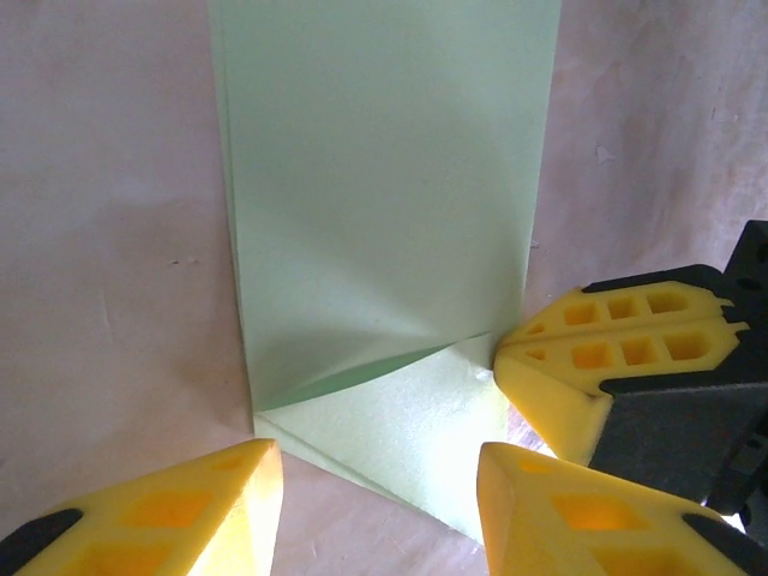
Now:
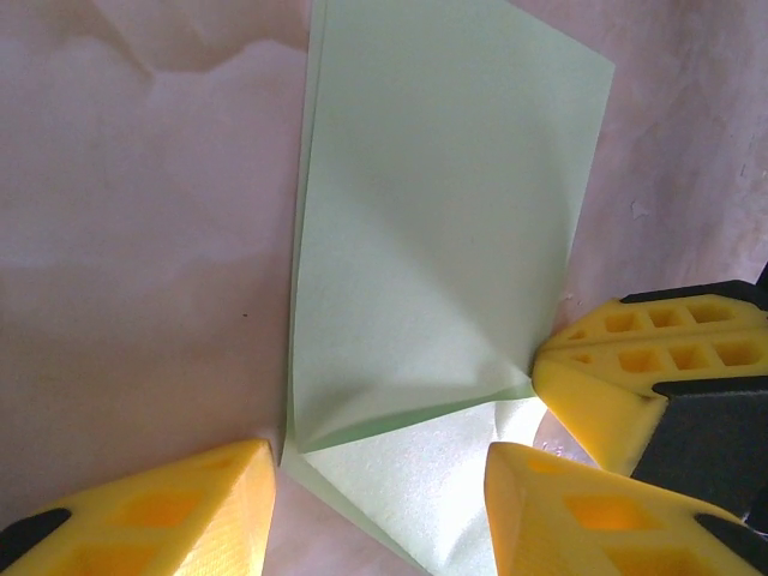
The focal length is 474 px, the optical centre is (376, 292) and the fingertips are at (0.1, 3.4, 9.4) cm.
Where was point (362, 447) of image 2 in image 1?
[326, 402]
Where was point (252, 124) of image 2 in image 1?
[158, 54]
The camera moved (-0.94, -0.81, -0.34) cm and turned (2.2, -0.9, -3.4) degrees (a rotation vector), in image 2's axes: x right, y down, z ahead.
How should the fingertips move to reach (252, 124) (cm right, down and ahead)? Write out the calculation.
Same point in image 1: (158, 54)
Lens distortion: small
With the camera's turn undone = (158, 54) rotated by (-2.2, 0.9, 3.4) degrees = (184, 66)
Parallax in x = 184 − 252 = -68 px
Pixels from centre = 184 − 376 = -192 px
Depth = (focal length × move right − pixels from centre × move ahead) ÷ parallax = (474 × (-0.94) − (-192) × (-0.34)) ÷ (-68) = (-445.56 − 65.28) ÷ (-68) = -510.84 ÷ (-68) = 7.5 cm
Right of the camera = (x − centre x) × depth ÷ focal length = (252 − 376) × 7.5 ÷ 474 = -2.0 cm
Down from the camera = (y − centre y) × depth ÷ focal length = (124 − 292) × 7.5 ÷ 474 = -2.7 cm
From the fingertips = (right, down, depth) − fingertips = (-2.0, -2.7, 7.5) − (0.1, 3.4, 9.4) = (-2.1, -6.1, -1.9) cm
Between the fingers? no
